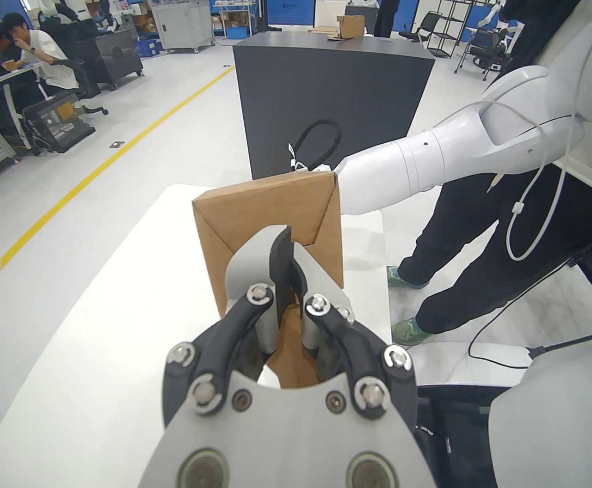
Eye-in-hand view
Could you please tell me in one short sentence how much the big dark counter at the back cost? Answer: I can't tell the counter's price from a photo.
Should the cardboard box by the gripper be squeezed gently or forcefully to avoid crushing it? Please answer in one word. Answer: Gently
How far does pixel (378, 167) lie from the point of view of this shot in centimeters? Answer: 32.5 cm
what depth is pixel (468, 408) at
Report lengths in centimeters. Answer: 61.6 cm
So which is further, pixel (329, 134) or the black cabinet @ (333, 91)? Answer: pixel (329, 134)
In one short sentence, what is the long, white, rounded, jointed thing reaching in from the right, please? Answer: It is a white robot arm.
